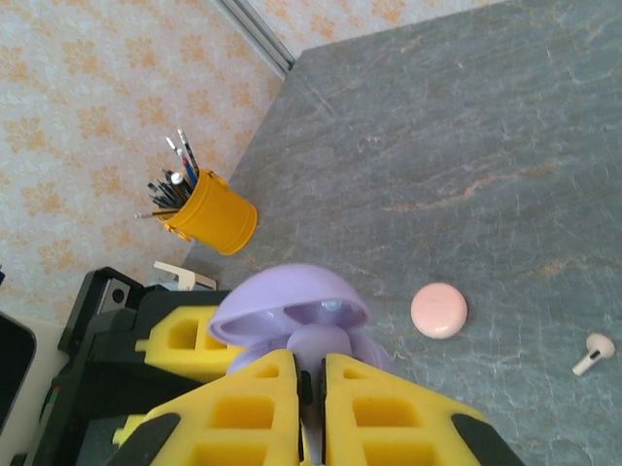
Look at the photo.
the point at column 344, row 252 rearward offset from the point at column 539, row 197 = 4.3 inches
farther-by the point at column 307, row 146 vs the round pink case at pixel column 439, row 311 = 10.7 inches
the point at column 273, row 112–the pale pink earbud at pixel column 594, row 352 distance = 24.3 inches
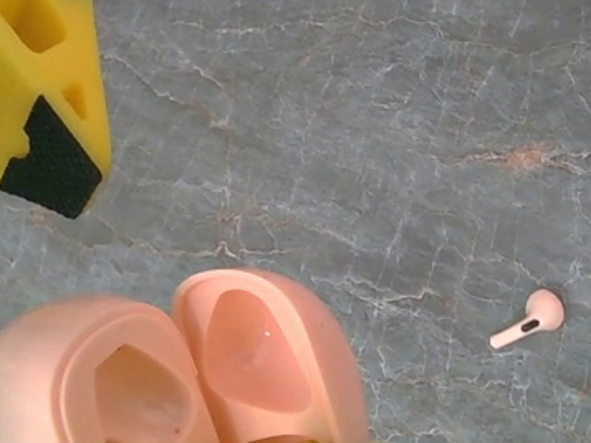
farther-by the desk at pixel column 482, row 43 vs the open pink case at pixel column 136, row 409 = 8.4 inches
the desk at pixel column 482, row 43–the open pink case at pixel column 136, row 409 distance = 10.3 inches
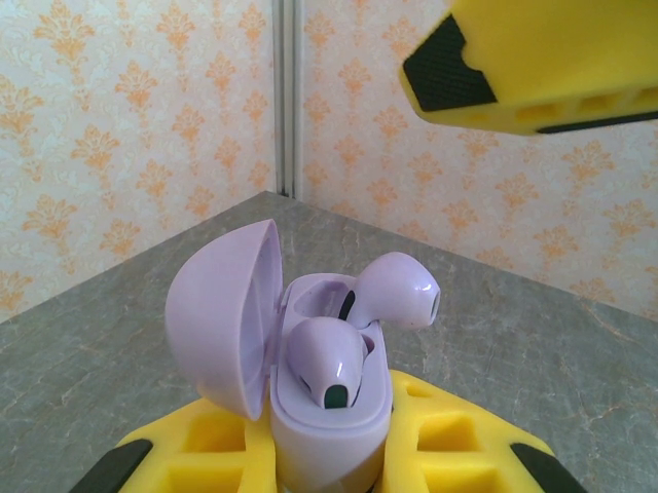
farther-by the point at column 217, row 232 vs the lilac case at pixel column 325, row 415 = 22.8 inches
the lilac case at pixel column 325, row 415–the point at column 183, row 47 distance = 23.3 inches
